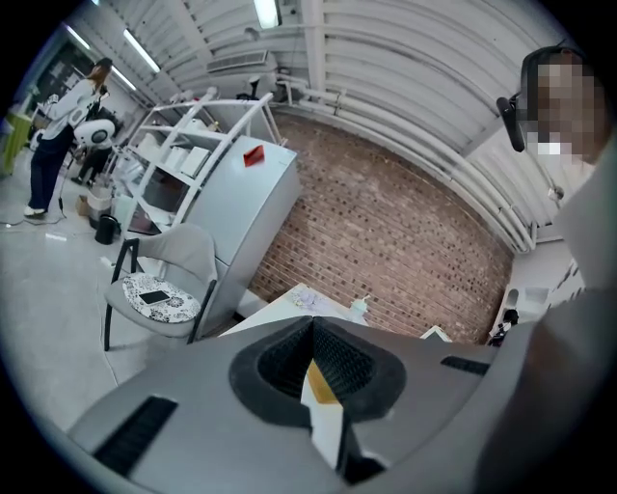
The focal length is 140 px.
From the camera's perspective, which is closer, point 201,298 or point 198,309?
point 198,309

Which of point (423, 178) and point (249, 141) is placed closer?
point (249, 141)

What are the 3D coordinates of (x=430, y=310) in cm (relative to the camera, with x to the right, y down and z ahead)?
(135.4, 73.5, 129.3)

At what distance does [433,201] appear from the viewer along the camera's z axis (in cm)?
141.5

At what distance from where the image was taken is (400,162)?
1490 mm

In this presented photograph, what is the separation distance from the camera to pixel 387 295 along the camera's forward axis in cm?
135.7

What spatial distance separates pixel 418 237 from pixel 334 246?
0.96m

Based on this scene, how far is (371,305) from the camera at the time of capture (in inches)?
53.52

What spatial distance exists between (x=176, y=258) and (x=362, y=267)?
5.035 ft

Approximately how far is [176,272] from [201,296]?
10.07 inches

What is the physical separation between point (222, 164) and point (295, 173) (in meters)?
0.57

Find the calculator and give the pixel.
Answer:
[322,385]

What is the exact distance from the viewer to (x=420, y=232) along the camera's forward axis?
139.2 centimetres

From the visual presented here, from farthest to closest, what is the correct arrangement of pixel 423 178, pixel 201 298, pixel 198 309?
pixel 423 178, pixel 201 298, pixel 198 309

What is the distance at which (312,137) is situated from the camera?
159.7 cm

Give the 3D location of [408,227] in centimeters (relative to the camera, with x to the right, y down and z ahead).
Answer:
(106.3, -19.7, 140.9)

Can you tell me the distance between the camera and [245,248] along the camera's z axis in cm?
95.7

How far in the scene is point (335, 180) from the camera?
1.51m
